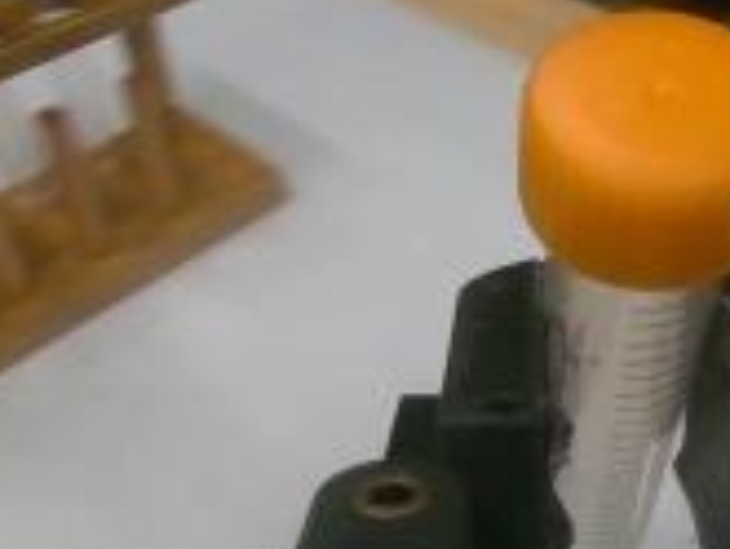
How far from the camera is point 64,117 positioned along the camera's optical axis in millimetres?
319

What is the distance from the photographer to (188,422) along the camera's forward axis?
318 mm

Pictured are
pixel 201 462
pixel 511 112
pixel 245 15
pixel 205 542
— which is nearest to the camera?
pixel 205 542

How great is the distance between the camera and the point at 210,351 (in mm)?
339

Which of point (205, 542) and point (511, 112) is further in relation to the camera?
point (511, 112)

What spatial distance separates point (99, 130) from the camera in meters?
0.443

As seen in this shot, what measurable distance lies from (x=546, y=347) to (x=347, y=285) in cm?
27.2

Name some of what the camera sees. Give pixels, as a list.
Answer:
- orange cap (657,152)

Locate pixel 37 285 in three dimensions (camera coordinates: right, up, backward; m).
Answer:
(-0.108, -0.004, -0.346)

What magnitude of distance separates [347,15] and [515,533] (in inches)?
17.76

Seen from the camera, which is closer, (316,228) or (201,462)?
(201,462)

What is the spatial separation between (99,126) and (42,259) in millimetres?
107

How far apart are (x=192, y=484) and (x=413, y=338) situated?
0.087m

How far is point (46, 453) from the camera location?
314 millimetres

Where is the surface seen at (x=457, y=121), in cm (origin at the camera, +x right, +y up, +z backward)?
(4.2, 6.7, -42.7)

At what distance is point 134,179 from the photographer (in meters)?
0.383

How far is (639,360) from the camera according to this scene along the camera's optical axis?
82mm

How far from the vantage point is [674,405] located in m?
0.088
